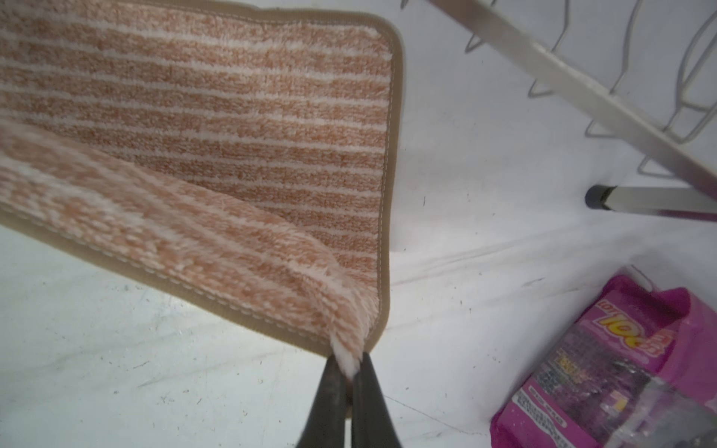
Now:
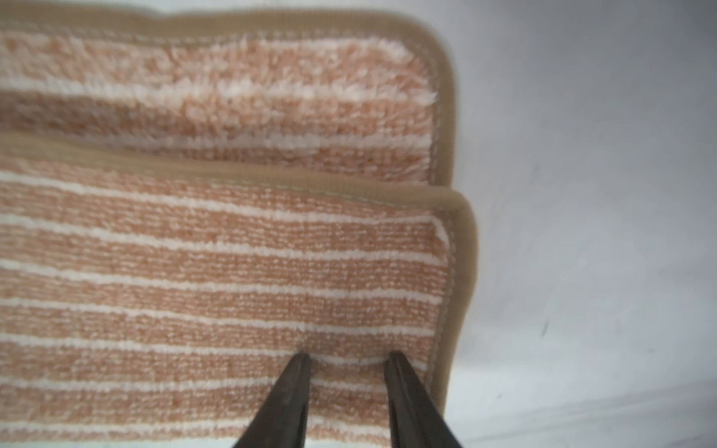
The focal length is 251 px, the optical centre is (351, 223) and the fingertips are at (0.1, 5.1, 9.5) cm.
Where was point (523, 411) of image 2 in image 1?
[423, 261]
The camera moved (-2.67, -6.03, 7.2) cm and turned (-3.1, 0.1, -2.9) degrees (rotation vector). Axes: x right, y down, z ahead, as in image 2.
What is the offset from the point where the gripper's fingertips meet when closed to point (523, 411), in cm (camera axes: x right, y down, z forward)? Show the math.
Match in image 1: (423, 261)
Lens distortion: small
With the camera's turn undone = (423, 261) rotated by (3.1, -0.1, 2.9) degrees = (420, 251)
Disparity in y = 251 - 411 = -160 px
Pixels from centre = 251 - 223 = 28 px
Depth = (focal length × move down - pixels from centre × move ahead) / disparity = (251 × (-6.03) - 28 × 7.2) / (-160) = (-1513.53 - 201.6) / (-160) = -1715.13 / (-160) = 10.7 cm
Right of the camera ≈ 7.4 cm
Down from the camera ≈ 7.5 cm
Offset = (right, down, depth) - fingertips = (7.4, 7.5, 10.7) - (0.1, 5.1, 9.5) = (7.3, 2.4, 1.2) cm
Would closing now pinch that exact spot? no
